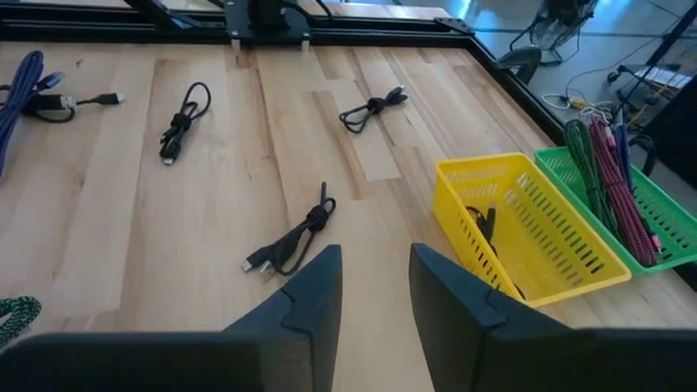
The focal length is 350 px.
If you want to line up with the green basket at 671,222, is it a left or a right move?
Going by the photo, right.
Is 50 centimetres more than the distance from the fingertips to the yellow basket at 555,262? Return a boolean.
true
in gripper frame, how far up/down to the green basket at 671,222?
It's 9.2 centimetres down in the gripper's frame.
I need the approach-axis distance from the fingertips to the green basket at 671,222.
22.9 centimetres.
